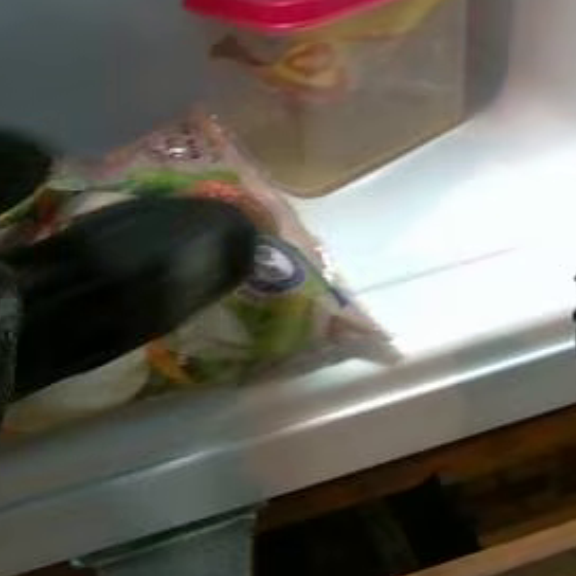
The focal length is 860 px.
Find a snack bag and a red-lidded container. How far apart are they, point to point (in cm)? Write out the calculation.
Snack bag: at (286, 325), depth ≈ 22.9 cm
Red-lidded container: at (337, 24), depth ≈ 29.4 cm
Offset in the image plane ≈ 9.7 cm
Depth offset = 29.4 - 22.9 = 6.5 cm
Distance = √(offset in the image plane² + depth offset²) = √(9.7² + 6.5²) = 11.7 cm
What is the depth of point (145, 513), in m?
0.217
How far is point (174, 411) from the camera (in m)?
0.215
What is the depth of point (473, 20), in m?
0.337
